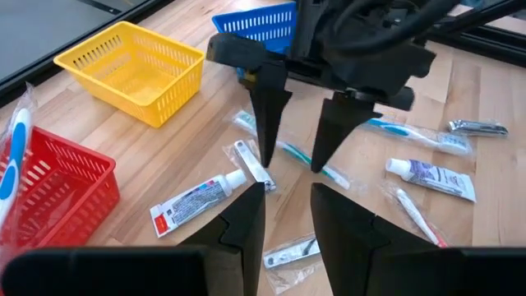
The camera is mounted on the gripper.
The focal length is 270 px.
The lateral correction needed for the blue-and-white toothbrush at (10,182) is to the left.
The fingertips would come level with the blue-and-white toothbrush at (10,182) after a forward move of 11 centimeters.
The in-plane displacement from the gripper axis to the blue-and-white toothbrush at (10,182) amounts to 23 centimeters to the left and 5 centimeters down.
